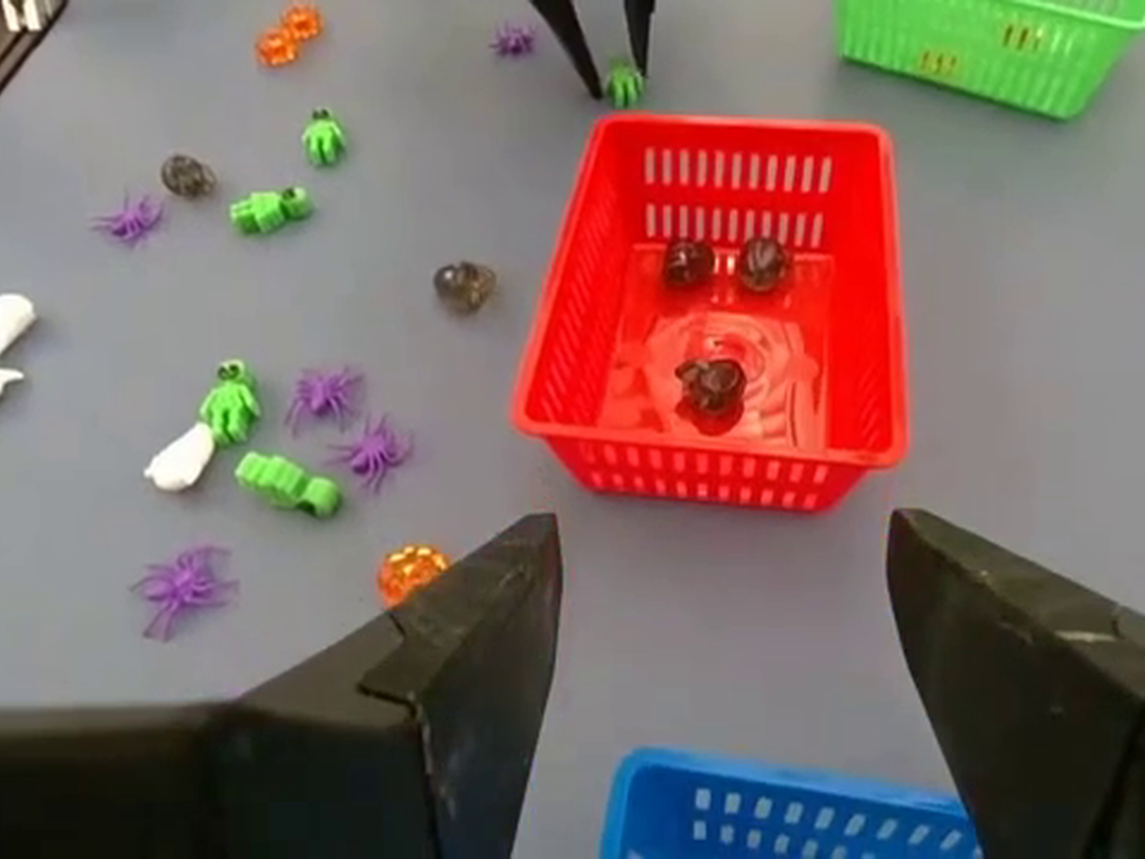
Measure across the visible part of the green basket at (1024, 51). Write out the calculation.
Physical size ≈ 13.0 cm
Edges: (845, 59), (1117, 59)
Size in pixels = 1117 - 845 = 272 px
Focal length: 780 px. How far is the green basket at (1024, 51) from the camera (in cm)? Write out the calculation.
Distance = focal length · physical size / size in pixels = 780 · 13.0 / 272 = 37.3 cm
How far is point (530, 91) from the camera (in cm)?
41.5
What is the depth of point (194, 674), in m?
0.24
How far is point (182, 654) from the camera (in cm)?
24.7
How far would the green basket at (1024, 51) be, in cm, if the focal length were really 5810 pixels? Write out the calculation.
Distance = focal length · physical size / size in pixels = 5810 · 13.0 / 272 = 277.7 cm
